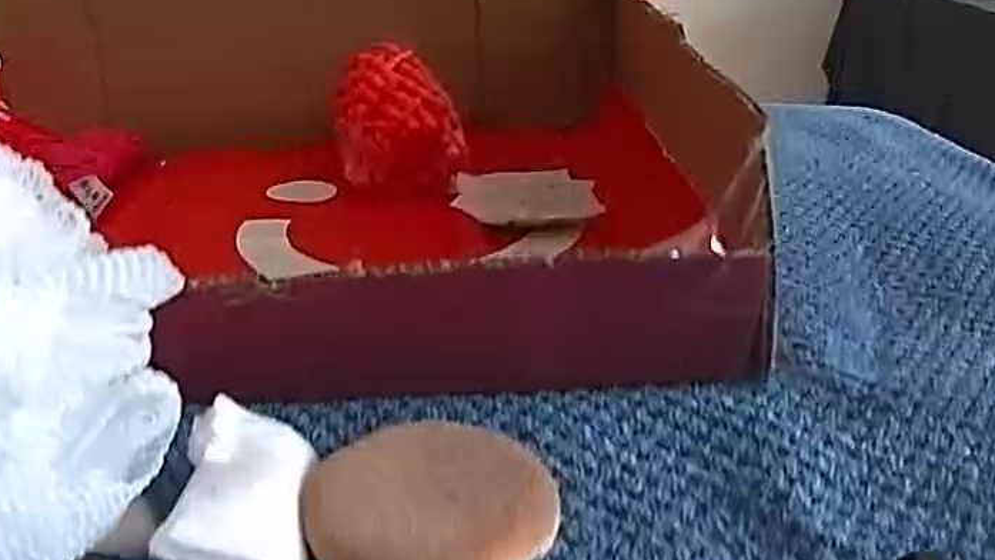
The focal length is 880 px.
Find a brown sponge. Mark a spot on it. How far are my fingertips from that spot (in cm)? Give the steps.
Where the fingertips would meet: pixel (518, 549), depth ≈ 12.9 cm
Brown sponge: pixel (424, 513), depth ≈ 17.5 cm
Ahead = object depth - fingertip depth = 17.5 - 12.9 = 4.6 cm
Right of the fingertips ≈ -1.9 cm
Down from the fingertips ≈ 0.5 cm
Total distance = √(ahead² + right² + down²) = √(4.6² + (-1.9)² + 0.5²) = 5.0 cm
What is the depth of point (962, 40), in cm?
100.2
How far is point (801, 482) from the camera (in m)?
0.189
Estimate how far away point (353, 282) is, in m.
0.199
